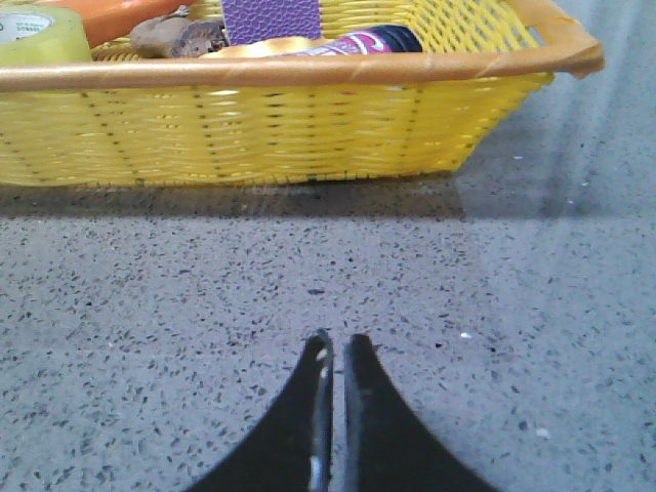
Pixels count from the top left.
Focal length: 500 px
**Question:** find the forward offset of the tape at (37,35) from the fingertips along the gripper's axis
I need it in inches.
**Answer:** 7.7 inches

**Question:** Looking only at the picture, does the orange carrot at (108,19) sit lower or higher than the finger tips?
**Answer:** higher

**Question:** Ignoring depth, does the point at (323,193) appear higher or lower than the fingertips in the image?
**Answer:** higher

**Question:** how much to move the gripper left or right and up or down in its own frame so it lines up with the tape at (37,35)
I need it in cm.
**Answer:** 15.6 centimeters to the left and 7.6 centimeters up

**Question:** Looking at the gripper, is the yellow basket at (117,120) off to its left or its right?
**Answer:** left

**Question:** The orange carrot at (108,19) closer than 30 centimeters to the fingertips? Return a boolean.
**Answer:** false

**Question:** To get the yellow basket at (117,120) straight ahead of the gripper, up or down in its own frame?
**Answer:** up

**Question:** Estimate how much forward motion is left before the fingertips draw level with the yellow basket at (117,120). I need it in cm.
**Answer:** 10.3 centimeters

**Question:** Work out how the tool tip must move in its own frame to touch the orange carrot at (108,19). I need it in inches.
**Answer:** 6.4 inches to the left, 3.5 inches up and 12.3 inches forward

